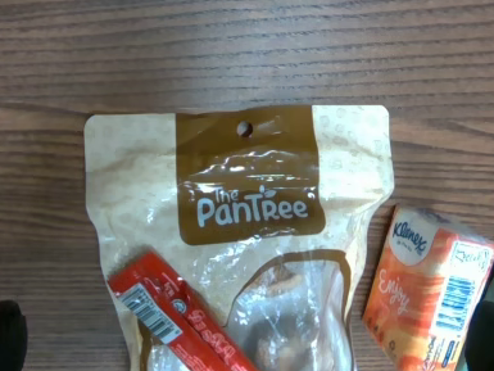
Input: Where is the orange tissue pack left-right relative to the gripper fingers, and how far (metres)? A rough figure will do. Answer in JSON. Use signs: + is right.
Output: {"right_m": 0.09}
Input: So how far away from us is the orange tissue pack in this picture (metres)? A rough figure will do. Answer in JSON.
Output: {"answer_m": 0.19}
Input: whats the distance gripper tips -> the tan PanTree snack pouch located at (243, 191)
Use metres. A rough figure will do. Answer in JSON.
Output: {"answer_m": 0.11}
